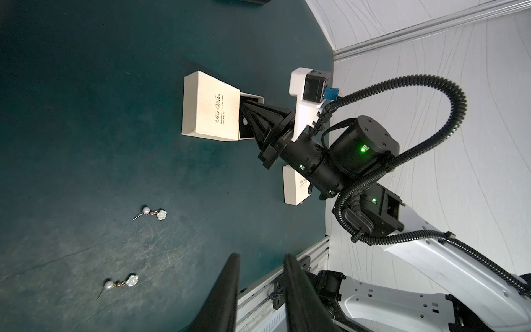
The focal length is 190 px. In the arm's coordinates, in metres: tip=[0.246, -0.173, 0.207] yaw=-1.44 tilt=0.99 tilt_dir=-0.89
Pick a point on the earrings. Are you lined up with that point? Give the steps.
Earrings: at (147, 211)
Where the gripper would land, going straight down: (128, 205)
Offset right in the picture ≈ 0.019 m
Offset up in the picture ≈ -0.011 m
Picture right, in the arm's axes = (cos(yaw), sin(yaw)) = (cos(-1.44), sin(-1.44)) = (0.130, -0.991)
Picture up, in the arm's axes = (-sin(yaw), cos(yaw)) = (0.991, 0.130)
Move = offset right · picture right + offset up · picture up = 0.019 · (0.130, -0.991) + (-0.011) · (0.991, 0.130) = (-0.008, -0.020) m
Target = tip + move = (0.246, -0.173) + (-0.008, -0.020) = (0.238, -0.193) m
Distance to move = √((-0.008)² + (-0.020)²) = 0.022 m
Lined up (within 0.02 m)? 0.022 ≥ 0.02, so no
